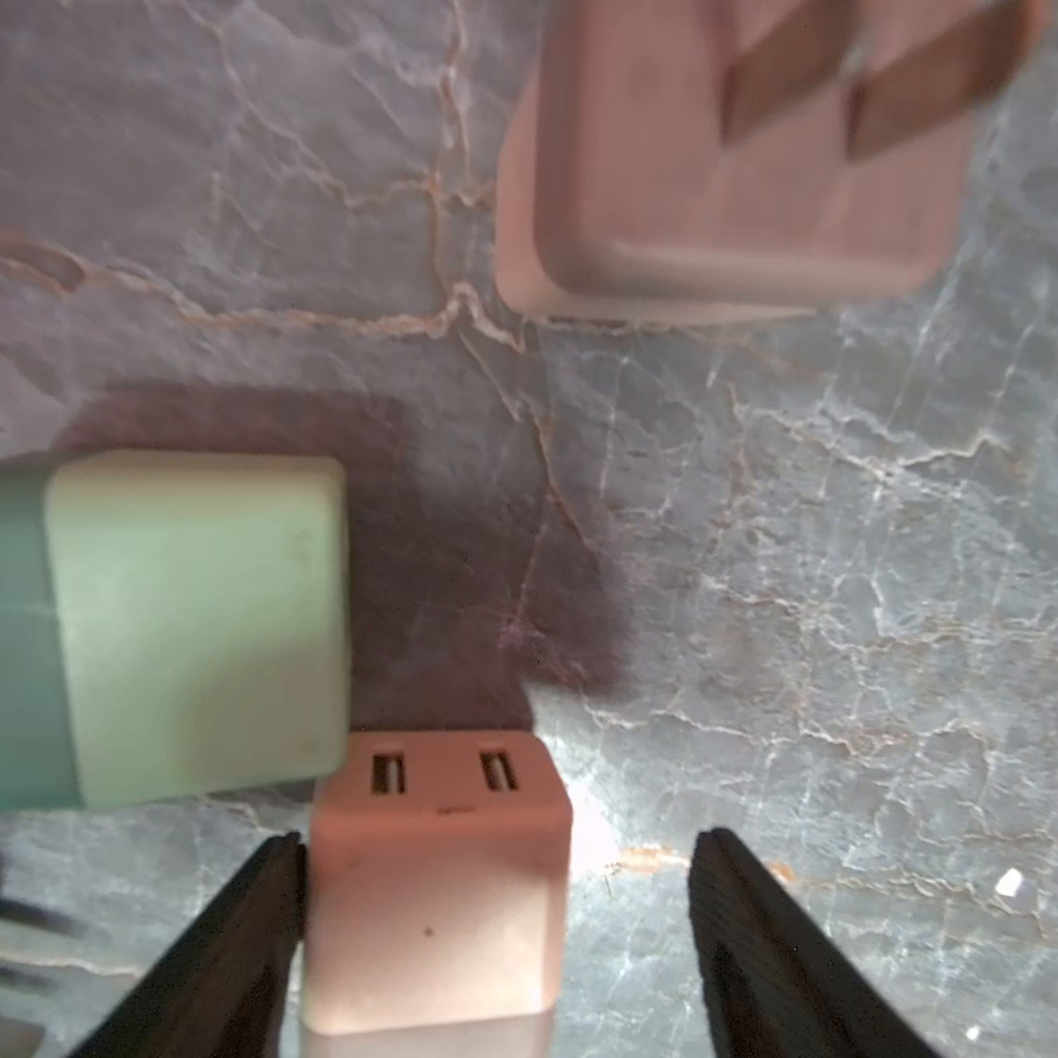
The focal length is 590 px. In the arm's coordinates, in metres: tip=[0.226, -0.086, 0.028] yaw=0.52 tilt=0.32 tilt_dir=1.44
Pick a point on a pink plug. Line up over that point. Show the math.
Pink plug: pixel (435, 897)
Where the gripper would land: (499, 858)
Gap right in the picture ≈ -0.011 m
Gap up in the picture ≈ 0.003 m
Picture right, in the arm's axes = (cos(yaw), sin(yaw)) = (cos(0.52), sin(0.52)) = (0.868, 0.497)
Picture up, in the arm's axes = (-sin(yaw), cos(yaw)) = (-0.497, 0.868)
Move = gap right × picture right + gap up × picture up = -0.011 × (0.868, 0.497) + 0.003 × (-0.497, 0.868) = (-0.011, -0.003) m
New position = tip + move = (0.226, -0.086) + (-0.011, -0.003) = (0.215, -0.089) m
Distance to move = √((-0.011)² + (-0.003)²) = 0.011 m
Already lined up (within 0.02 m)? 0.011 < 0.02, so yes
